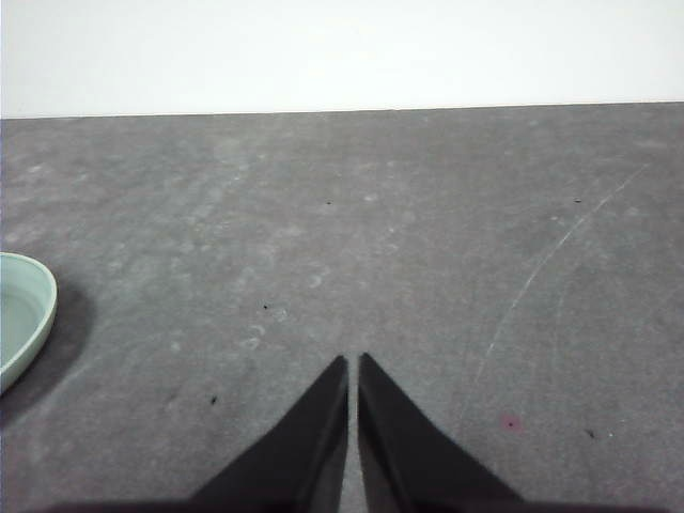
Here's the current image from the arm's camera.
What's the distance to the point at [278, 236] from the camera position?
414 millimeters
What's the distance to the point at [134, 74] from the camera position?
681 millimeters
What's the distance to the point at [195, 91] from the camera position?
688 millimeters
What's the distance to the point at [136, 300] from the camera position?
348 millimeters
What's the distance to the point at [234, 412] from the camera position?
255 millimeters
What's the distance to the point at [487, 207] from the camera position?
435 millimeters
